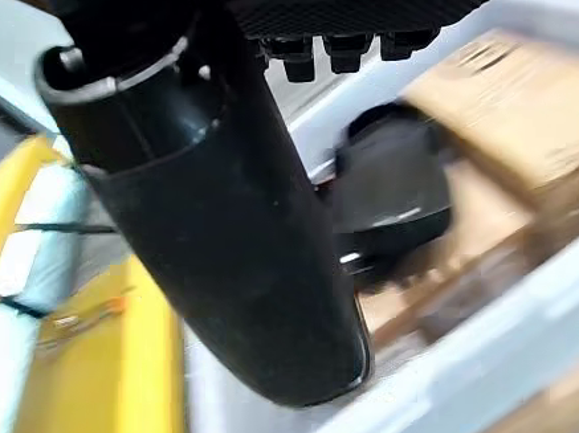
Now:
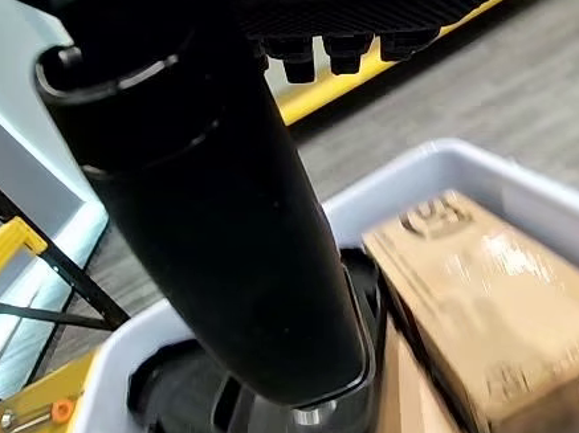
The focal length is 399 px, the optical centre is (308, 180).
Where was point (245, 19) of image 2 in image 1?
on the gripper
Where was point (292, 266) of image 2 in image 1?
on the gripper
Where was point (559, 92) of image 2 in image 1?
out of view
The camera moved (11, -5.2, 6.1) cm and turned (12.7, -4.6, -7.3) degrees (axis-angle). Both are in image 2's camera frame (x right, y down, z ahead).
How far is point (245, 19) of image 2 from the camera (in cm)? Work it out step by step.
In image 1: it moves with the camera, so can't triangulate
Depth: about 5.7 cm
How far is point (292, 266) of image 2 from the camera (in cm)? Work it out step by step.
In image 1: it moves with the camera, so can't triangulate
Depth: about 6.1 cm
